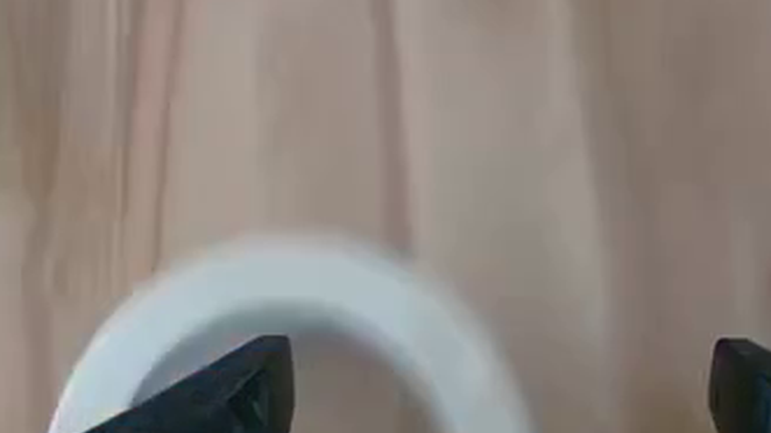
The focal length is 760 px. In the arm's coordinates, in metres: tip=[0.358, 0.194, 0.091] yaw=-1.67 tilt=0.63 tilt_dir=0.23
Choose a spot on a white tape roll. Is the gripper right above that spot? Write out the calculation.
White tape roll: pixel (269, 287)
Where the gripper would land: (556, 386)
Error right in the image ≈ -0.061 m
Error up in the image ≈ 0.021 m
Image right, in the arm's axes = (cos(yaw), sin(yaw)) = (cos(-1.67), sin(-1.67)) = (-0.099, -0.995)
Image up, in the arm's axes = (-sin(yaw), cos(yaw)) = (0.995, -0.099)
Move = error right · image right + error up · image up = -0.061 · (-0.099, -0.995) + 0.021 · (0.995, -0.099) = (0.027, 0.059) m
New position = tip + move = (0.358, 0.194) + (0.027, 0.059) = (0.385, 0.253) m
Distance to move = √(0.027² + 0.059²) = 0.065 m
Lined up (within 0.02 m)? 0.065 ≥ 0.02, so no
